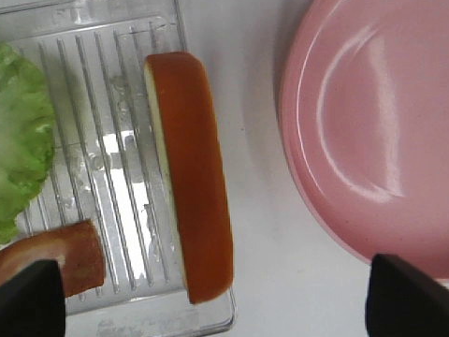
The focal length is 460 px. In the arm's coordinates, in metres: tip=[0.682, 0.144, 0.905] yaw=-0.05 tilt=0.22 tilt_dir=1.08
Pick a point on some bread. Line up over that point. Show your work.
Bread: at (184, 125)
Spot straight below the gripper: (200, 240)
Gap right in the image ≈ -0.006 m
Gap up in the image ≈ 0.040 m
Image right, in the arm's axes = (cos(yaw), sin(yaw)) = (cos(-0.05), sin(-0.05)) = (0.999, -0.050)
Image up, in the arm's axes = (-sin(yaw), cos(yaw)) = (0.050, 0.999)
Move = gap right * image right + gap up * image up = -0.006 * (0.999, -0.050) + 0.040 * (0.050, 0.999) = (-0.004, 0.040) m
Target = tip + move = (0.682, 0.144) + (-0.004, 0.040) = (0.678, 0.184) m
Distance to move = sqrt((-0.004)^2 + 0.040^2) = 0.040 m
Lined up before moving (within 0.02 m)? 0.040 >= 0.02, so no
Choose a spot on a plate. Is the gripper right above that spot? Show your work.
Plate: at (397, 99)
Spot straight below the gripper: (200, 240)
Gap right in the image ≈ 0.134 m
Gap up in the image ≈ 0.047 m
Image right, in the arm's axes = (cos(yaw), sin(yaw)) = (cos(-0.05), sin(-0.05)) = (0.999, -0.050)
Image up, in the arm's axes = (-sin(yaw), cos(yaw)) = (0.050, 0.999)
Move = gap right * image right + gap up * image up = 0.134 * (0.999, -0.050) + 0.047 * (0.050, 0.999) = (0.136, 0.040) m
Target = tip + move = (0.682, 0.144) + (0.136, 0.040) = (0.818, 0.184) m
Distance to move = sqrt(0.136^2 + 0.040^2) = 0.142 m
Lined up (within 0.02 m)? 0.142 >= 0.02, so no
